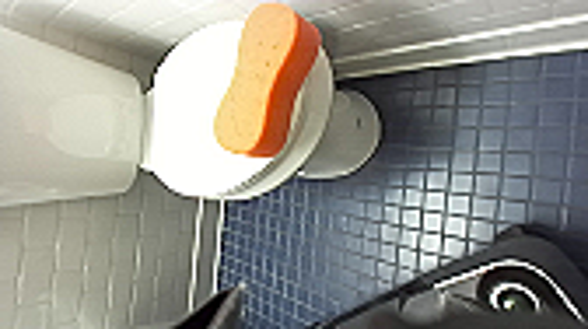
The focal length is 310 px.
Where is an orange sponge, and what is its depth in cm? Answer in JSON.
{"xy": [281, 36], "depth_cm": 42.1}
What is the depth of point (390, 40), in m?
0.691
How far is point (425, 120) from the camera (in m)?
0.788
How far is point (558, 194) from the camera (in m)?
0.616
